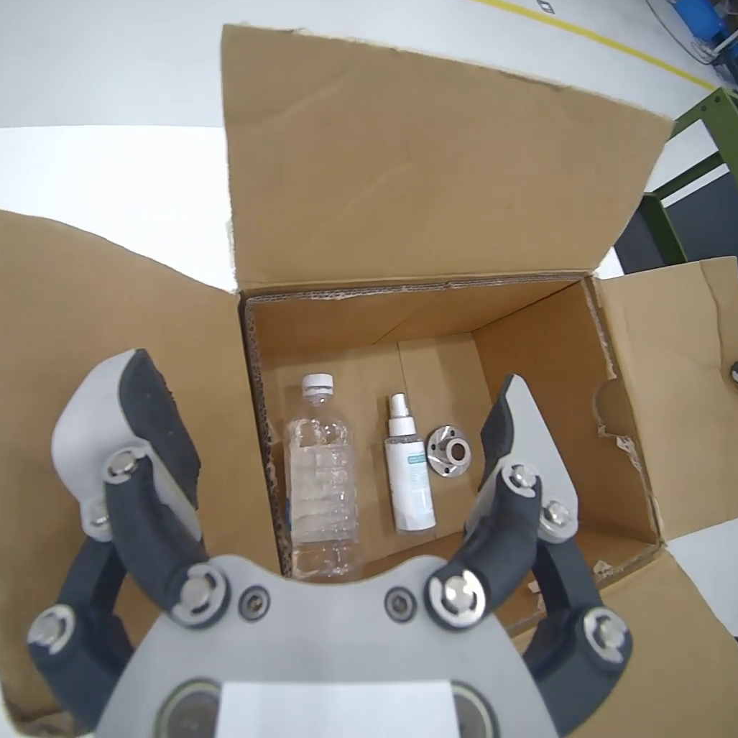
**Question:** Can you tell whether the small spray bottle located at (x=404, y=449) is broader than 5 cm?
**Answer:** no

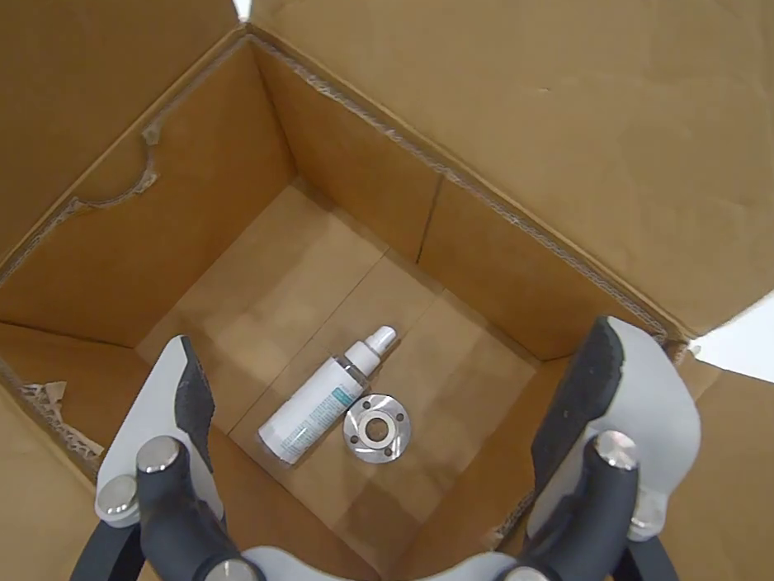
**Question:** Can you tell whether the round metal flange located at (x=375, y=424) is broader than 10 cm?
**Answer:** no

